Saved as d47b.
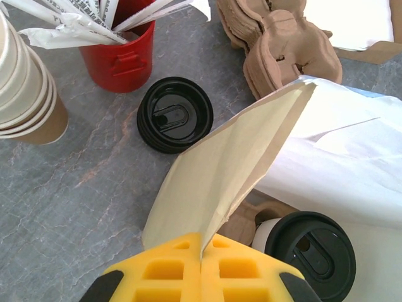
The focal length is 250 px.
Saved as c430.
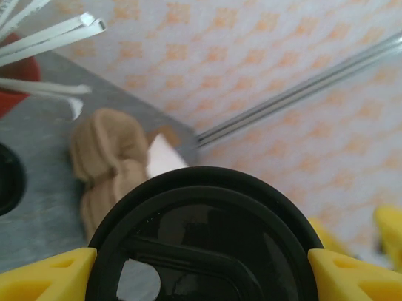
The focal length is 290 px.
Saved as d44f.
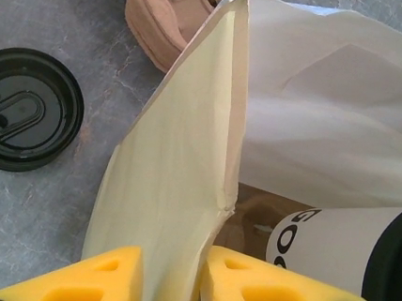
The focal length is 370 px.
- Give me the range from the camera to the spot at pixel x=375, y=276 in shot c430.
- Roughly 2.8 inches from the viewpoint.
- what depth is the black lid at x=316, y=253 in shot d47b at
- Around 9.0 inches.
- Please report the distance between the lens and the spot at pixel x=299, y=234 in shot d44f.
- That's 8.8 inches.
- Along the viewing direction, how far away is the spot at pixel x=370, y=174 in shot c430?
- That's 26.9 inches.
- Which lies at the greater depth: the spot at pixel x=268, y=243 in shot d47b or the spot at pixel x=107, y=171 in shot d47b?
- My answer is the spot at pixel x=107, y=171 in shot d47b.
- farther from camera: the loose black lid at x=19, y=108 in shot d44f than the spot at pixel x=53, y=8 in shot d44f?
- no
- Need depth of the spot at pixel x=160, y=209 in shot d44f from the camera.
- The spot at pixel x=160, y=209 in shot d44f sits about 4.7 inches away.
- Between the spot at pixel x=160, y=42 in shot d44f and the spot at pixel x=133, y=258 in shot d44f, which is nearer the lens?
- The spot at pixel x=133, y=258 in shot d44f is in front.
